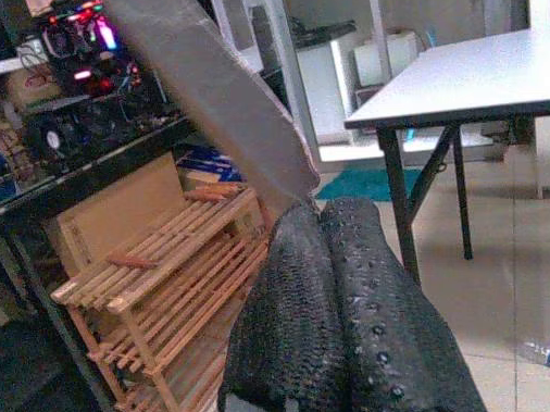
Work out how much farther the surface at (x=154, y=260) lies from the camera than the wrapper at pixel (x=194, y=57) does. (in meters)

0.921m

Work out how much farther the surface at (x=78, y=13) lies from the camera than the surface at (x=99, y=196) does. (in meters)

0.209m

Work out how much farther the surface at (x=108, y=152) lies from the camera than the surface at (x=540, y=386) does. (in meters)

0.221m

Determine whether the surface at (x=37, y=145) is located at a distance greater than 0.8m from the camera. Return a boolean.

True

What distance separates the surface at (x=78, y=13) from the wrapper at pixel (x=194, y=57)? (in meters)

1.520m

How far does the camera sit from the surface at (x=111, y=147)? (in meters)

1.236m

